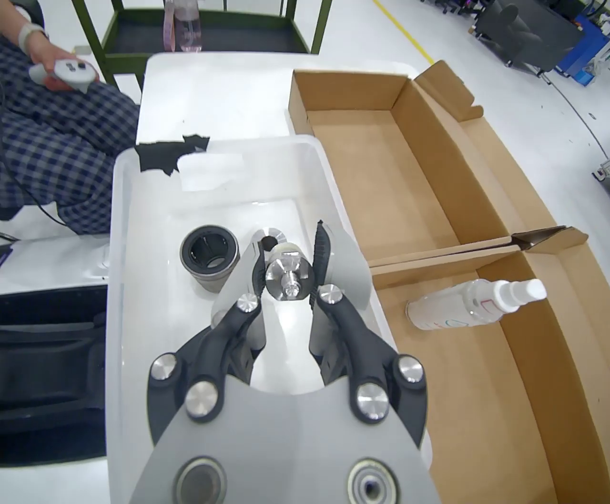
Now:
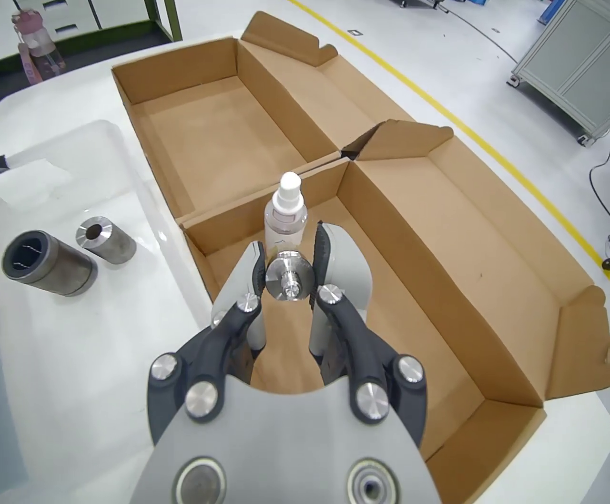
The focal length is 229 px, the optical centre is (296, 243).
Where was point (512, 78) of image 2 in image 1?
[599, 171]
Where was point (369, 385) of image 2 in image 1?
on the gripper
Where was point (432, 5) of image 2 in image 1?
[535, 73]
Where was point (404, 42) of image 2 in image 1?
[501, 102]
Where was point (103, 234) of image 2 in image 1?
[278, 249]
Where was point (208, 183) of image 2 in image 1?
[356, 216]
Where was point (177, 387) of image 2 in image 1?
on the gripper
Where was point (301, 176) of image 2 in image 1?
[473, 254]
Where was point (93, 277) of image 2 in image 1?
hidden
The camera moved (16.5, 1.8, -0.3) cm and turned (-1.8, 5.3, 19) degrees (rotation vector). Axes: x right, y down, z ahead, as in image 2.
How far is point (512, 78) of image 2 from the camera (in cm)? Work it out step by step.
Match in image 1: (599, 171)
Lens distortion: too large to triangulate
Depth by eye ~ 202.3 cm
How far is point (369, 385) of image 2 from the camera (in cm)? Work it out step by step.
Match in image 1: it moves with the camera, so can't triangulate
Depth by eye ~ 5.8 cm
